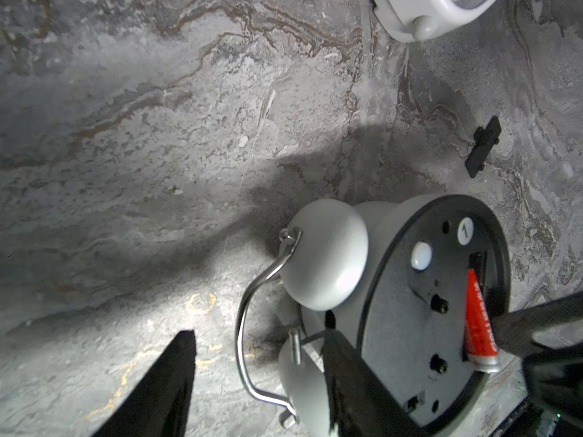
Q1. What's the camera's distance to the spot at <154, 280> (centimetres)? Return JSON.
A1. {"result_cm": 11.2}

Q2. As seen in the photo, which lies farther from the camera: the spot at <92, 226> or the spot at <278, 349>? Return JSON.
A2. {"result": "spot at <278, 349>"}

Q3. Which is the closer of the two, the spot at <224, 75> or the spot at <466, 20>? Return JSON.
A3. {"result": "spot at <224, 75>"}

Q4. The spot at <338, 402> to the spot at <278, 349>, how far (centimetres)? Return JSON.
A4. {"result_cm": 7.2}

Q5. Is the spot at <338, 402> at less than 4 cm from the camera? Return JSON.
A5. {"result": false}

